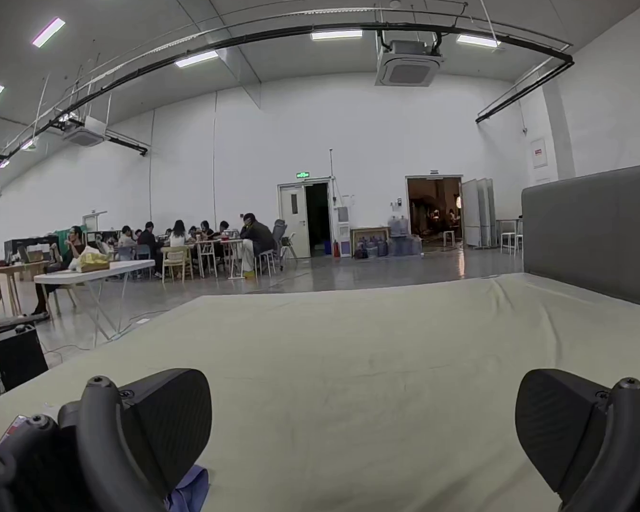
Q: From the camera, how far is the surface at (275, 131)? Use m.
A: 6.668 meters
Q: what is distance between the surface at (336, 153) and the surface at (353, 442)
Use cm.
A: 682.7 centimeters
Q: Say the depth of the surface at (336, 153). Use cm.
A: 656.5 centimeters
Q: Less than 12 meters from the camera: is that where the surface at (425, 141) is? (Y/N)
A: Y
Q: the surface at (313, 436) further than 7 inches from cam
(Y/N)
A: Y
